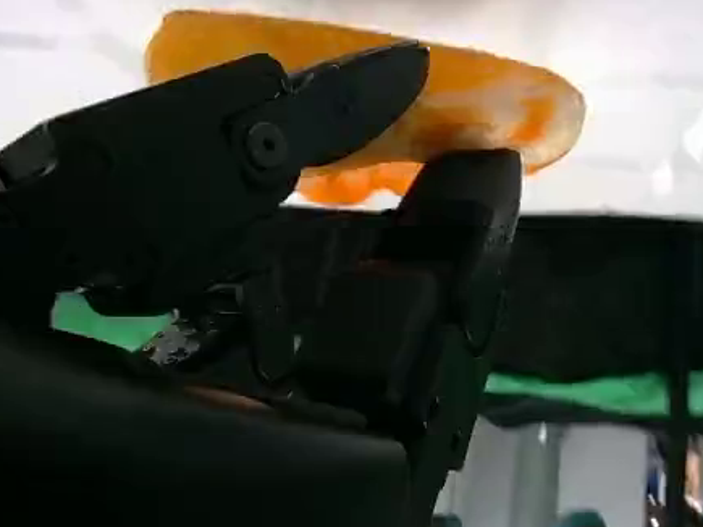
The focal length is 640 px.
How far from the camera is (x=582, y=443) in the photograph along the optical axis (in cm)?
135.6

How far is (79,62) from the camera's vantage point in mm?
286

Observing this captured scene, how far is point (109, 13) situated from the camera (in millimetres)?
246

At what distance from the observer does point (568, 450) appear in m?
1.356

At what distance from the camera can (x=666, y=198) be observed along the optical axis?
1.152 feet

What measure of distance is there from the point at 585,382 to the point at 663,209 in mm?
418

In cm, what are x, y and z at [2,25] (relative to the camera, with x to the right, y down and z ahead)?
(-13.6, -9.4, 26.6)

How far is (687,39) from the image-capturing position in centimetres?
20.8

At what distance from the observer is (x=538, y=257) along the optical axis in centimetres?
75.3

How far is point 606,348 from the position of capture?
0.735 m

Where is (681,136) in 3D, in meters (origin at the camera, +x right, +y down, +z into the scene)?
(0.150, -0.058, 0.276)

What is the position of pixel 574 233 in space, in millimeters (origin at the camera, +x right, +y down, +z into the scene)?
(272, -37, 752)

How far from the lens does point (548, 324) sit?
746 millimetres

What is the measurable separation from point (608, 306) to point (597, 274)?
4.2cm

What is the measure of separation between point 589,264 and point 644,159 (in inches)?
18.42

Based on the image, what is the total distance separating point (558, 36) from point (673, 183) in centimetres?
15.8

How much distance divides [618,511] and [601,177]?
4.136 feet
